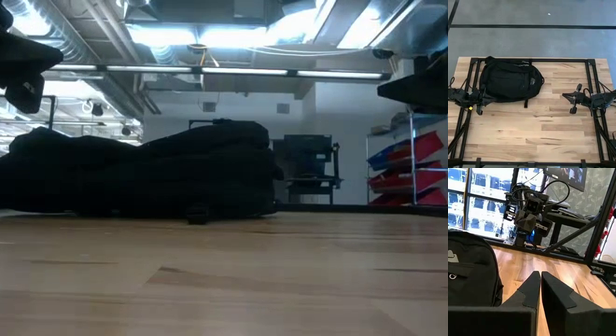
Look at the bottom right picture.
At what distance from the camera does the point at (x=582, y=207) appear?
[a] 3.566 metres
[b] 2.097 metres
b

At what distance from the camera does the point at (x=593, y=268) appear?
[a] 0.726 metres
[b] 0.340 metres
a

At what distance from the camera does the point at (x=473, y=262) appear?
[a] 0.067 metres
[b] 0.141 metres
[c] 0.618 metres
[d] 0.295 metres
d

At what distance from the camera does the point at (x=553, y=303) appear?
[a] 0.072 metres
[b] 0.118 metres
a

